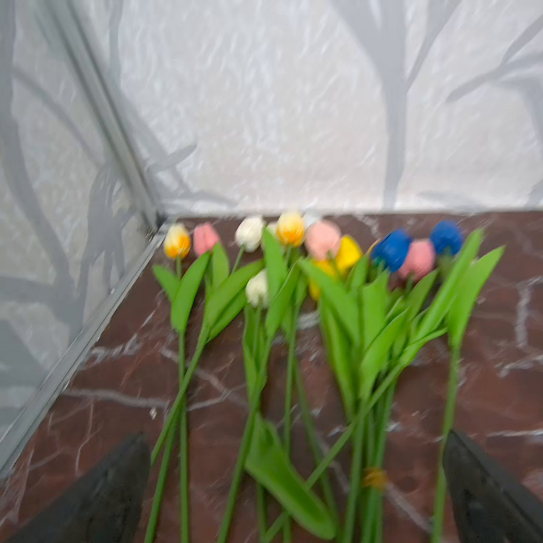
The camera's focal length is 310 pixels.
Which side of the white tulip at <249, 231> is the inner side, facing the thin green stem at <456, 348>, in the image, right or left?
Answer:
Right.
Which is horizontally closer to the image's right edge, the thin green stem at <456, 348> or the white tulip at <249, 231>?
Answer:
The thin green stem.
If someone wrongly assumed the thin green stem at <456, 348> and the white tulip at <249, 231> were equally far from the camera, would they overestimate or underestimate how big the white tulip at <249, 231> is compared with the thin green stem at <456, 348>?
Answer:
Underestimate.
